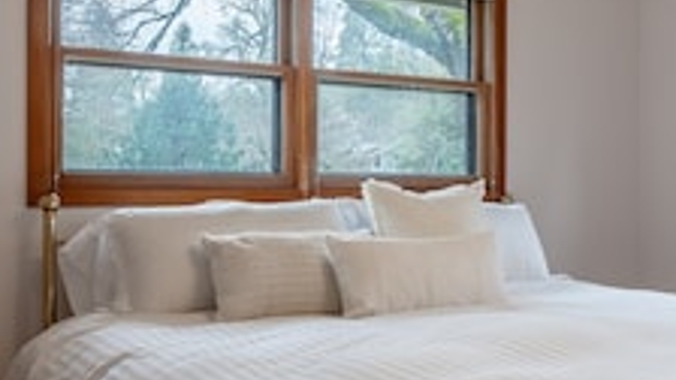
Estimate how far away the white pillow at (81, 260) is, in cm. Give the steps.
Opposite edges: (87, 221), (85, 314)
Physical size ≈ 30.7 cm
Apparent size = sqrt((87 - 85)^2 + (314 - 221)^2) = 93 px
Focal length ≈ 920 px
Distance from the camera = focal length * physical size / apparent size = 920 * 30.7 / 93 = 303.7 cm
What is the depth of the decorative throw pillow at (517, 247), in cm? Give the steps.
Opposite edges: (502, 202), (530, 282)
Physical size ≈ 33.8 cm
Apparent size = sqrt((530 - 502)^2 + (282 - 202)^2) = 85 px
Distance from the camera = focal length * physical size / apparent size = 920 * 33.8 / 85 = 365.8 cm
